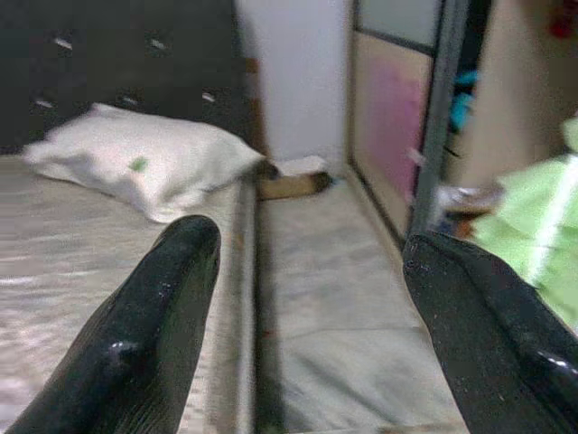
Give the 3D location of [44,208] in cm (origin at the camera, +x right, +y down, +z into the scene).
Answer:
(-63.3, -1.9, 94.0)

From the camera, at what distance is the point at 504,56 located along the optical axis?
2.845ft

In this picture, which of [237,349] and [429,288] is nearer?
[429,288]

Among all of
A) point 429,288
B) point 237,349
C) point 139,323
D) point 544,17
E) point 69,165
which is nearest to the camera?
point 139,323

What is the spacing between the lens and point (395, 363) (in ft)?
3.075

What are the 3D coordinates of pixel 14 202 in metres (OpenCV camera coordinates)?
(-0.739, -0.036, 0.980)

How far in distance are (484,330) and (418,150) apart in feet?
3.345

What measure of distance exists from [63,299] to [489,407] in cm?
73.1

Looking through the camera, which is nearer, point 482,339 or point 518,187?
point 482,339

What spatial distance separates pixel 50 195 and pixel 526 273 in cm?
114.8

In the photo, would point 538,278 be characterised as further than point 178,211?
No

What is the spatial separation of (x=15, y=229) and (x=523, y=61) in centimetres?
126.5

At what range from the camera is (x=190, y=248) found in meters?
0.081

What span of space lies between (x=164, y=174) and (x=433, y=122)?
2.249 ft

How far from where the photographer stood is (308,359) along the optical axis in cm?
96.3

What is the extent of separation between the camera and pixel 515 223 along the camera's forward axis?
0.667 metres

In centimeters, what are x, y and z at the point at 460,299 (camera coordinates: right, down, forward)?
(3.5, 1.7, 7.6)

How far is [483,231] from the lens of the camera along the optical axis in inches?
29.32

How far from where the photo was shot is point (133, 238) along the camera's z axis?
805 mm

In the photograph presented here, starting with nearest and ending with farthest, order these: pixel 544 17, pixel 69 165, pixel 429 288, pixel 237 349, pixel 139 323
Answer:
pixel 139 323, pixel 429 288, pixel 237 349, pixel 544 17, pixel 69 165

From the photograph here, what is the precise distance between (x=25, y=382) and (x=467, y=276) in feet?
2.064

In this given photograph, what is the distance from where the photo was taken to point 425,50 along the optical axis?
0.929m

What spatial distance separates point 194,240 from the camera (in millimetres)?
86
